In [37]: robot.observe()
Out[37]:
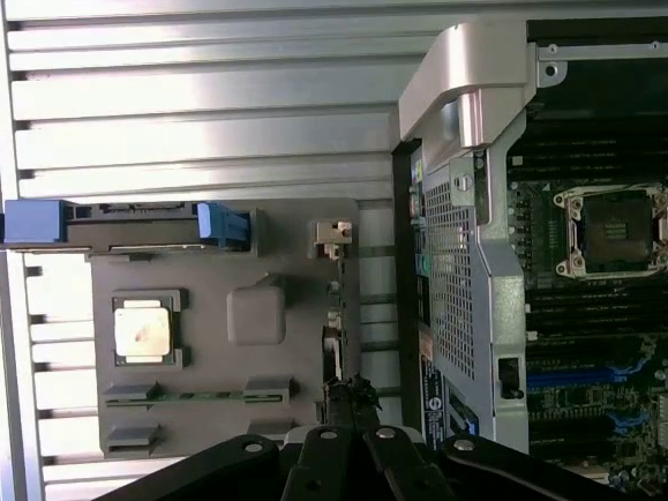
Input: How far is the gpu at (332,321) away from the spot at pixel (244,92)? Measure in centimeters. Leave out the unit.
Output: 20.4
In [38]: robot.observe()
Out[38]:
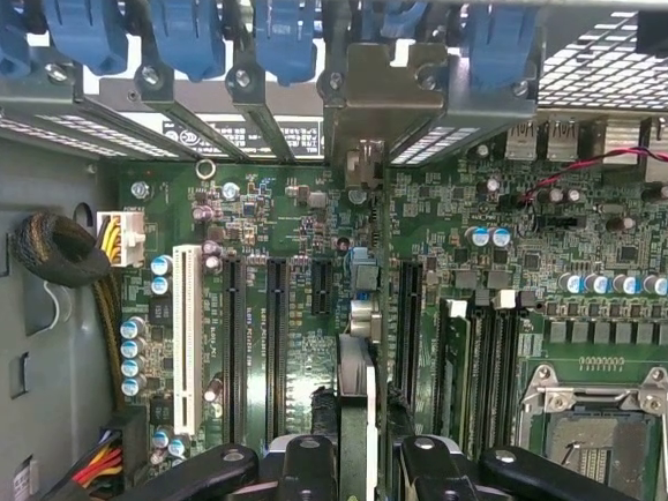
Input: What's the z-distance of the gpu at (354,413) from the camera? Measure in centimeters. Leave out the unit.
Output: 13.3
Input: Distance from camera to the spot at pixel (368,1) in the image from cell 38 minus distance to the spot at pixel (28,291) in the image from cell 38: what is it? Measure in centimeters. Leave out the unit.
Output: -6.7
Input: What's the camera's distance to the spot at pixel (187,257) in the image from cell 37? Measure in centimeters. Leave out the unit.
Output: 36.8
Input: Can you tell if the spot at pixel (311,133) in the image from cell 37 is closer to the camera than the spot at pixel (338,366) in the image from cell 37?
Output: no
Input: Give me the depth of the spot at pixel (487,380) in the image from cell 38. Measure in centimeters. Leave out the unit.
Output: 21.6
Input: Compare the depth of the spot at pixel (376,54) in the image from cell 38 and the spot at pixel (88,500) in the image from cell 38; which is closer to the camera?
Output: spot at pixel (376,54) in the image from cell 38
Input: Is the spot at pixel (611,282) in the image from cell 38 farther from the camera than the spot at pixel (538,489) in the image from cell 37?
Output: yes
